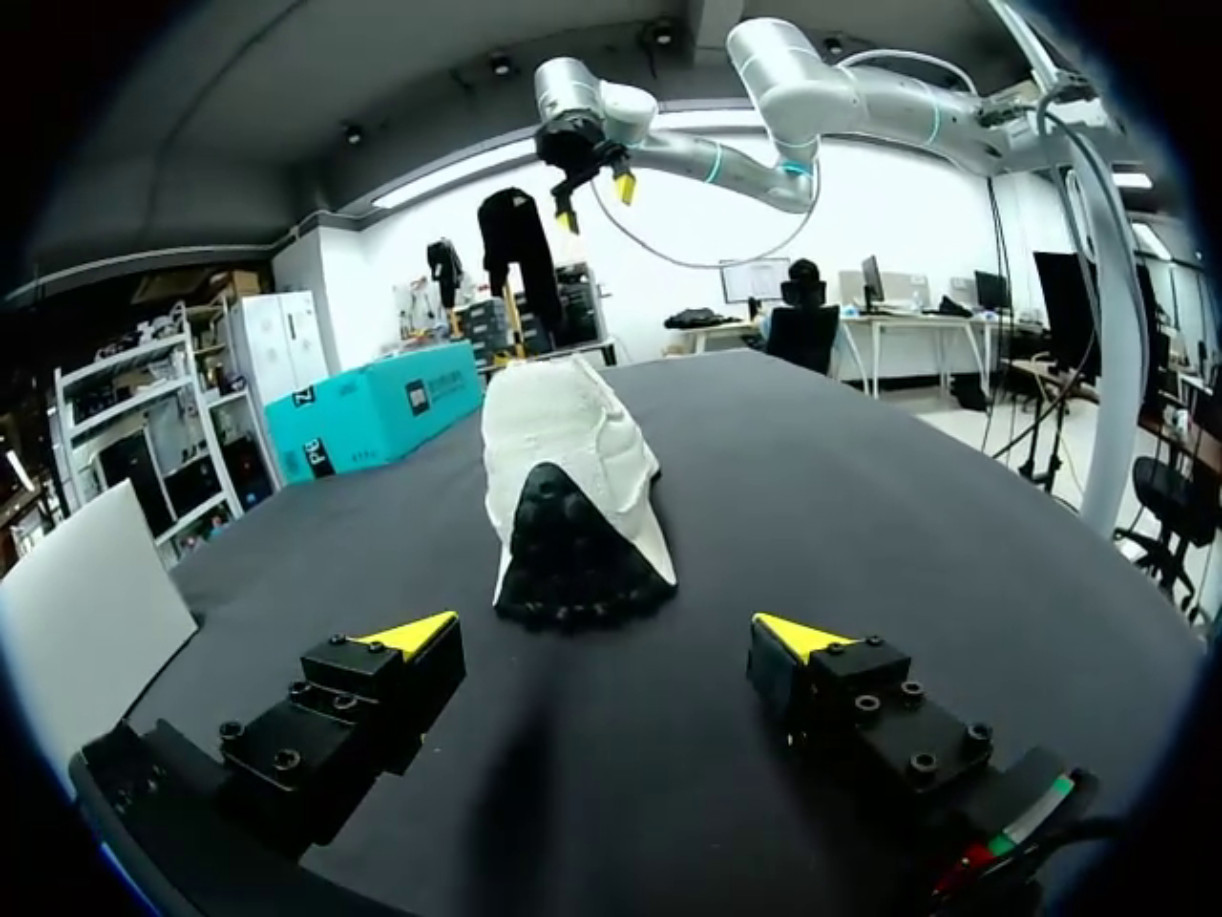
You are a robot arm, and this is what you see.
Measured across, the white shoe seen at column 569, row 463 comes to 7.6 cm.
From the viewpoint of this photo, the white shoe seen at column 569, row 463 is 15.9 cm away.
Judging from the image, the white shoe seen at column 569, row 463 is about 11.5 cm long.
